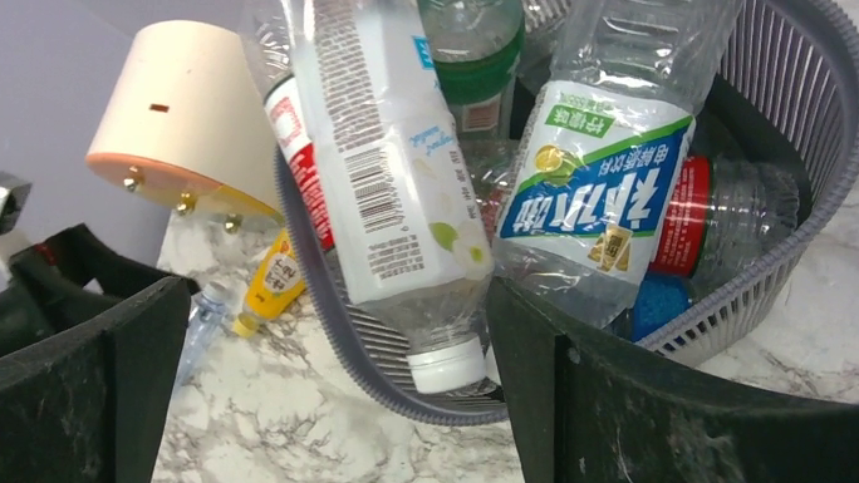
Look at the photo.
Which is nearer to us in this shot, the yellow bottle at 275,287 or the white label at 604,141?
the white label
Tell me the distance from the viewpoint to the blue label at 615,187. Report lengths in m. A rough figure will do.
0.21 meters
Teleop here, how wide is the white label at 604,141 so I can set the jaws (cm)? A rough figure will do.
6 centimeters
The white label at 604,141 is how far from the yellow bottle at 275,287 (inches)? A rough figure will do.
20 inches
